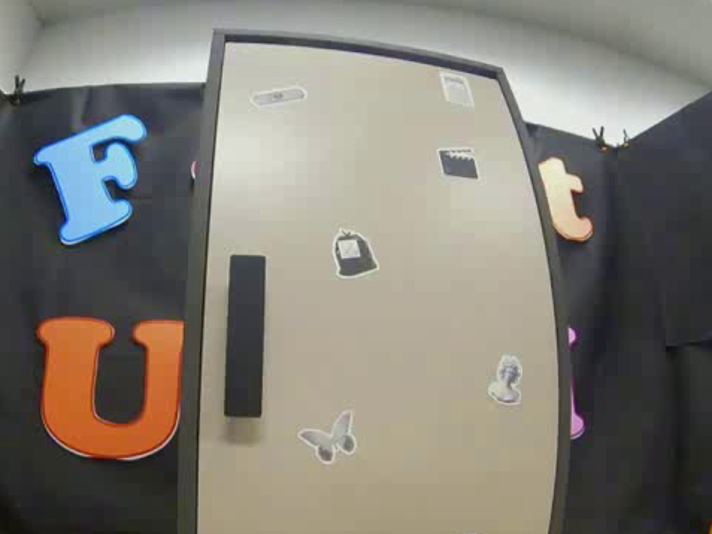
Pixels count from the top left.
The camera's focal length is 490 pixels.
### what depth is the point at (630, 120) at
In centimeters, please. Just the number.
157.3

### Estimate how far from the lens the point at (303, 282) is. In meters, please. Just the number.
0.427

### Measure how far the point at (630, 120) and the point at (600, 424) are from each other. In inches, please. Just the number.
52.0

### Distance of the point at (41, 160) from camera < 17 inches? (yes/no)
no

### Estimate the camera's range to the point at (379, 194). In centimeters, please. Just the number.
47.5

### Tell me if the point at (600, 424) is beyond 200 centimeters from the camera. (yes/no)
no

